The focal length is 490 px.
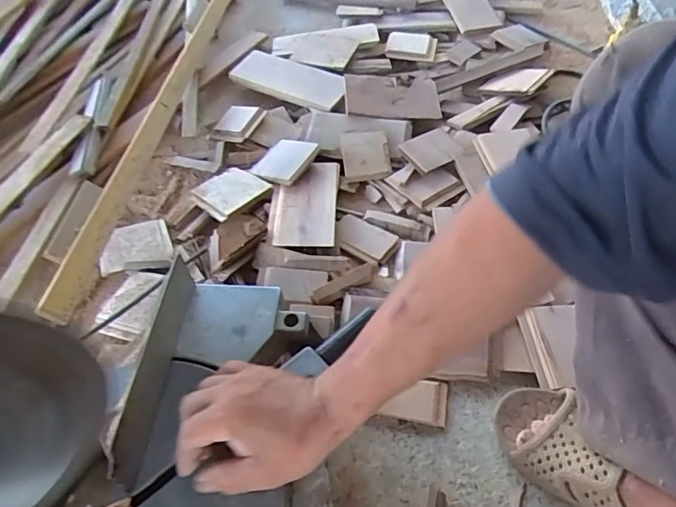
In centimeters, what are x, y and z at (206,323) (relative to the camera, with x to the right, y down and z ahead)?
(-13.7, 7.2, 51.4)

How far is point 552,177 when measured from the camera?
31.9 cm

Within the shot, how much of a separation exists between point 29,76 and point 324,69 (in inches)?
20.46

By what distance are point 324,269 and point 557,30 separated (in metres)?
0.80

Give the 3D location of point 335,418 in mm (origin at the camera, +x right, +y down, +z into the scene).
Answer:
(-2, 126, 380)

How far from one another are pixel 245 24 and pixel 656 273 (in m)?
0.98

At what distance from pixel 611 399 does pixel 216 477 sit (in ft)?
1.15

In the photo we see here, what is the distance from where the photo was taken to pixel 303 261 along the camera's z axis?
0.65m

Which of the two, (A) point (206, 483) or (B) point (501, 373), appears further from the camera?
(B) point (501, 373)

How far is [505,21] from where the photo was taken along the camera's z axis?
106.1 cm

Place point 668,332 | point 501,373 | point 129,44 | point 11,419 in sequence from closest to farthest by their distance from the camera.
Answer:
point 11,419
point 668,332
point 501,373
point 129,44

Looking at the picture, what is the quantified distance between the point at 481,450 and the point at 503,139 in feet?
1.54

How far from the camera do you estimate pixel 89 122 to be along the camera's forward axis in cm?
80.0

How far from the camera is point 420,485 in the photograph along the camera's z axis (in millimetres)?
516

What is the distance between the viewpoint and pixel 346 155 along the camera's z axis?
78.5cm

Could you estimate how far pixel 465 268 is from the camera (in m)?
0.36

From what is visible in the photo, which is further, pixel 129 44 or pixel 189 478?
pixel 129 44

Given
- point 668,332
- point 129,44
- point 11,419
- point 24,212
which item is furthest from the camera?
point 129,44

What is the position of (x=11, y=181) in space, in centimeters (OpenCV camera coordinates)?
(-47.8, -10.6, 72.5)

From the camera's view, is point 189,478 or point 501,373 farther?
point 501,373

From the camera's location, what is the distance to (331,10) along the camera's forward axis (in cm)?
110.2

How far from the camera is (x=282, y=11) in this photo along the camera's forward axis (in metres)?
1.09

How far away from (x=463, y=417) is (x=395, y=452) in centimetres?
8.7
